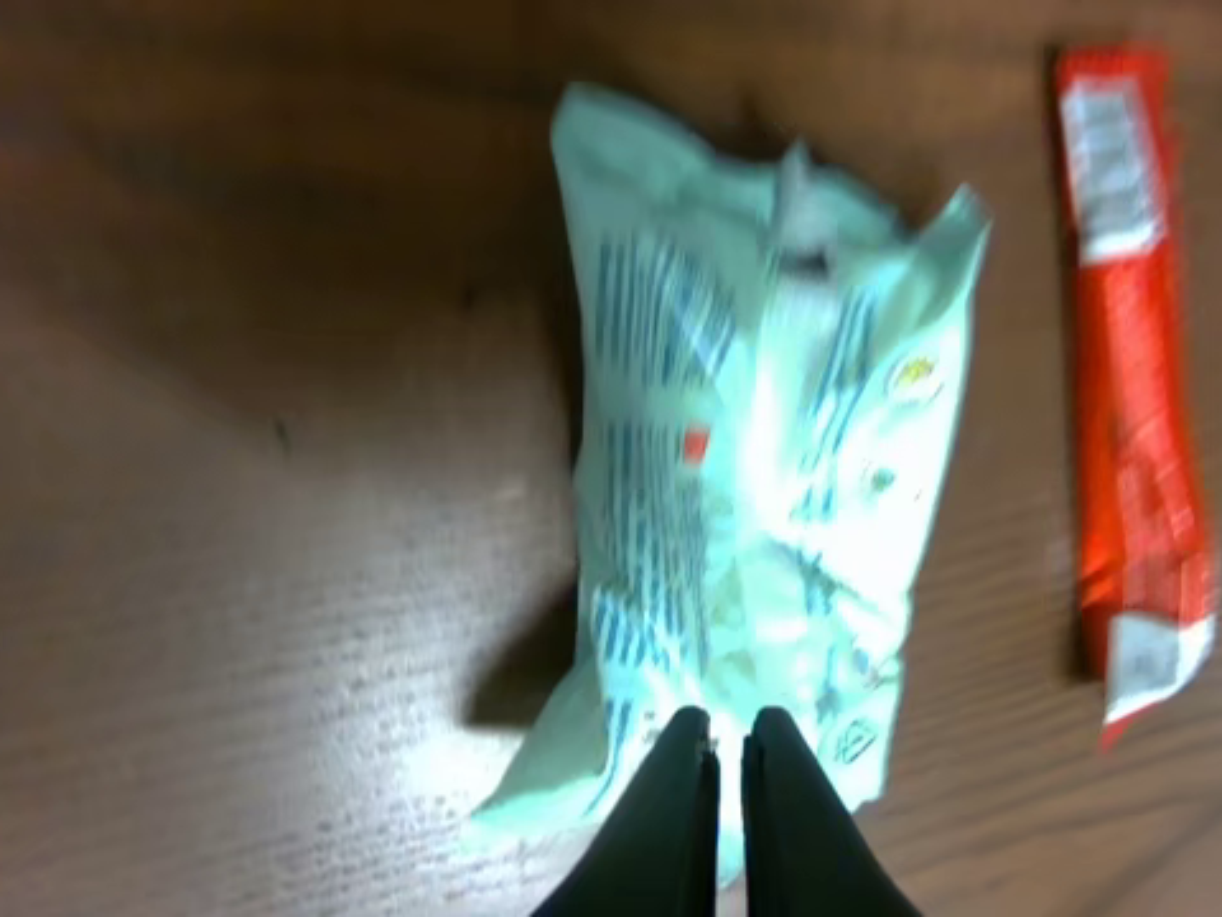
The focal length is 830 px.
**Question:** How far does the barcode near (1108, 164) extend at its longest?
(1) 0.9 cm (2) 1.7 cm (3) 3.5 cm (4) 0.4 cm
**Answer:** (3) 3.5 cm

